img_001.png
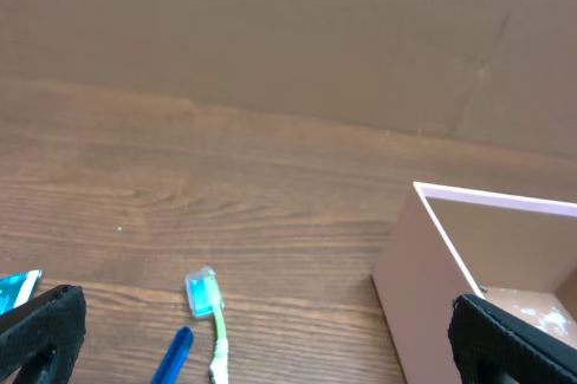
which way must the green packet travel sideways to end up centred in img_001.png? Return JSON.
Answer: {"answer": "right"}
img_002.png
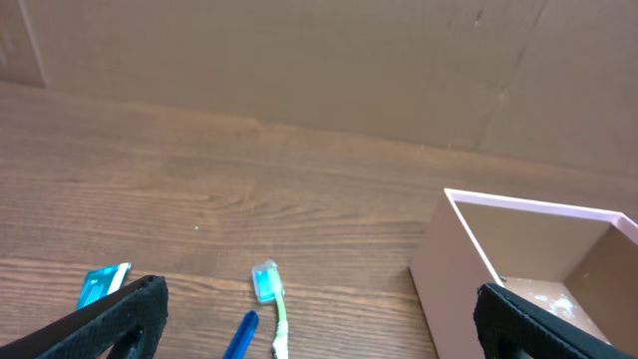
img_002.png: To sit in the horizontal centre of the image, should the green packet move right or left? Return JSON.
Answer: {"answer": "right"}
